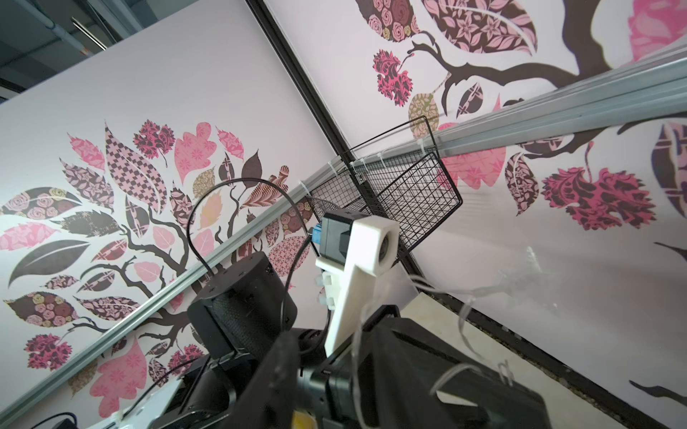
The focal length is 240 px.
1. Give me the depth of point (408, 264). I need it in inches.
29.9
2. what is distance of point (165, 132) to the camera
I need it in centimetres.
57.8
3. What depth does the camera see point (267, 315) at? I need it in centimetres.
19.6
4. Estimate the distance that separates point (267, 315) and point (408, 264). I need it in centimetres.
64.0
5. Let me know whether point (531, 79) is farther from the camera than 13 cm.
yes
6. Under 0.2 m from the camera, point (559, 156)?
no
